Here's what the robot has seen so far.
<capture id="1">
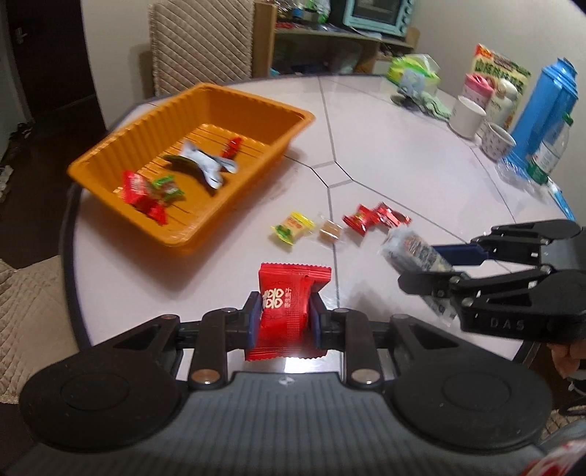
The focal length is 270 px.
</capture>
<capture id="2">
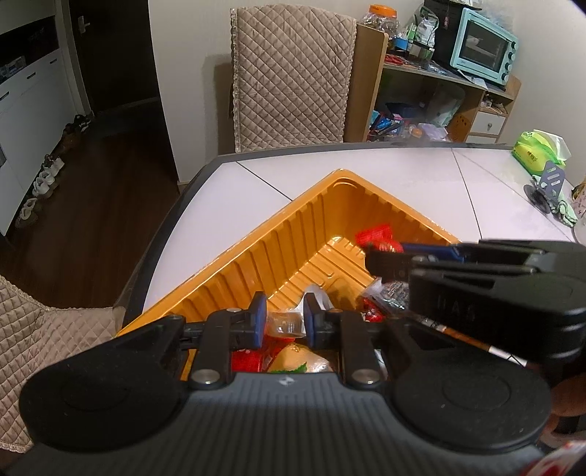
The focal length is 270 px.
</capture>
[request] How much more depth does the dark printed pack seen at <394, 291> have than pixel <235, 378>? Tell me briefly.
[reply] Just about 6.9 inches.
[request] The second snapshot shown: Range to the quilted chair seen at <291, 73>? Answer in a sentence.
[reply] That's 33.1 inches.
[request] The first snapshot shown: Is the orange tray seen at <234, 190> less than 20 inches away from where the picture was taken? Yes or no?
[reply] Yes.
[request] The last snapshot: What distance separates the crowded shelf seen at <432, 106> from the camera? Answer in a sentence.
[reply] The depth is 44.4 inches.
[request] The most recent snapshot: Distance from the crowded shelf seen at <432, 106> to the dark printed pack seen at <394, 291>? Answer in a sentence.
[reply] That's roughly 50.8 inches.
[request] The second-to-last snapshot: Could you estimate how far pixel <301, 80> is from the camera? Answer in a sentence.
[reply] It's about 24.2 inches away.
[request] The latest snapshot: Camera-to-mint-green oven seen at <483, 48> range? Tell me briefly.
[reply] 30.9 inches or so.
